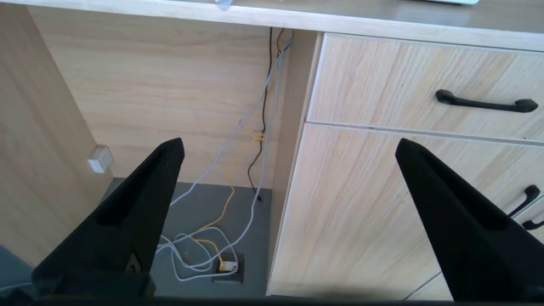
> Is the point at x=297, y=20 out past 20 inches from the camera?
no
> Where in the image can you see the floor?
x=212, y=254
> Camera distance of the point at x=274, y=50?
Estimated at 32.0 inches.
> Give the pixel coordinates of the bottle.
I don't see the bottle anywhere in the frame.
